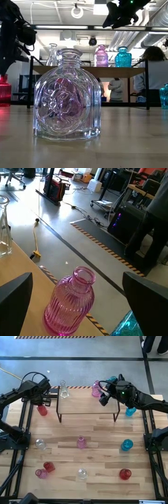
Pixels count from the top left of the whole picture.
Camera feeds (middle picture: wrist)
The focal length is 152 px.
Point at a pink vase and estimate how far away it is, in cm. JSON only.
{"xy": [70, 301], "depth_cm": 20.2}
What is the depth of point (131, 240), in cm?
223.1
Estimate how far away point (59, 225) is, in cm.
251.3
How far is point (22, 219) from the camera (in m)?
2.340
